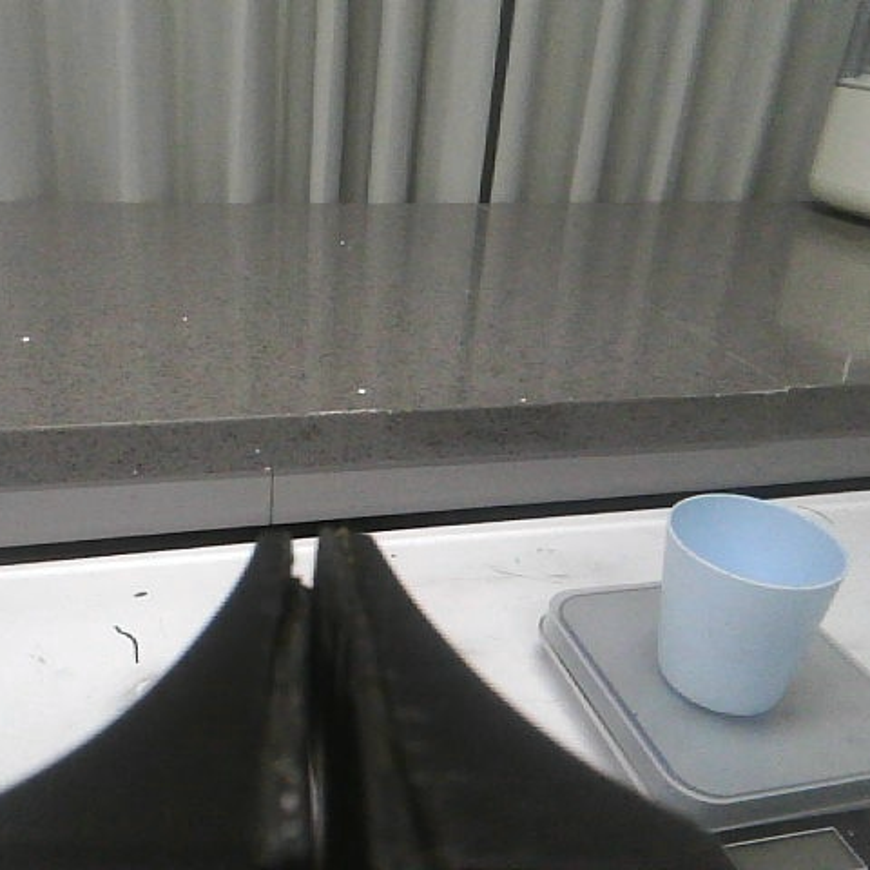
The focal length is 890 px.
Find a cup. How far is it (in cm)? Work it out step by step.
Pixel: (744, 629)
Edges: (684, 695), (776, 504)
Apparent size = √((776 - 684)² + (695 - 504)²) = 212 px
True size ≈ 10.2 cm
Distance from the camera = focal length × true size / apparent size = 890 × 10.2 / 212 = 42.8 cm
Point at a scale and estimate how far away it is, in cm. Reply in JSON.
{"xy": [796, 783], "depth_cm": 38.9}
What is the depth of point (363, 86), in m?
1.147
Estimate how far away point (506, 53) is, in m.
1.144
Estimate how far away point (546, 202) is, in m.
1.229
